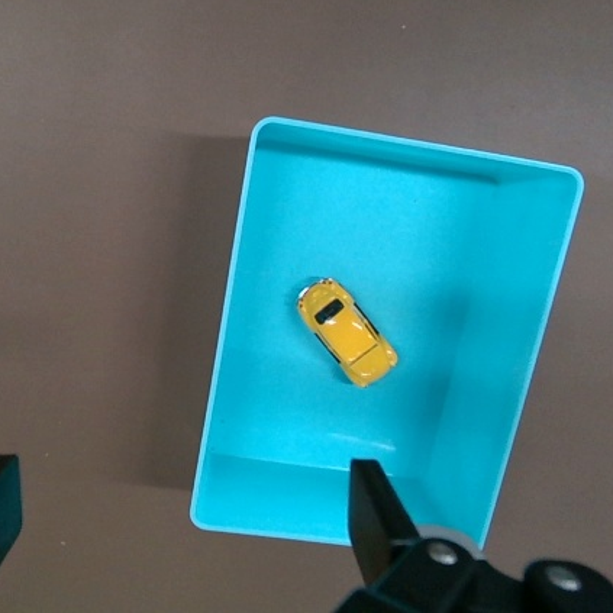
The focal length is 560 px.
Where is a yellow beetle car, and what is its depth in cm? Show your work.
Position in the image: (328, 307)
Endpoints: (309, 286), (381, 375)
Span in the image = √((381 - 309)² + (375 - 286)²) = 114 px
Physical span ≈ 10.2 cm
Distance = focal length × physical span / span in the image = 560 × 10.2 / 114 = 50.1 cm
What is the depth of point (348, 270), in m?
0.504
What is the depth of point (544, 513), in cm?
55.3
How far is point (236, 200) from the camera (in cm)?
49.0
